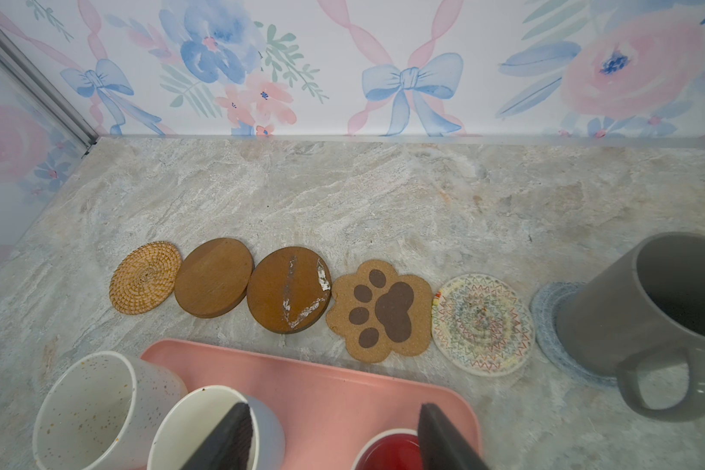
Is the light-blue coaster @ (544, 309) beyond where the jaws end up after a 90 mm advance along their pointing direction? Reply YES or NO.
YES

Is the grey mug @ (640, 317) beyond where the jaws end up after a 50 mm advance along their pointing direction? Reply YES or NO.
YES

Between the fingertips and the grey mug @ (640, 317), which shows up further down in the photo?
the fingertips

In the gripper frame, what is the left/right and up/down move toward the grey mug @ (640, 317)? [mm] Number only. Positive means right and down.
[217, 43]

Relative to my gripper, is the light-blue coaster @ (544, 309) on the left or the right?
right

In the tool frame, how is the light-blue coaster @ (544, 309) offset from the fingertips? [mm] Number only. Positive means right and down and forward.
[227, 105, 200]

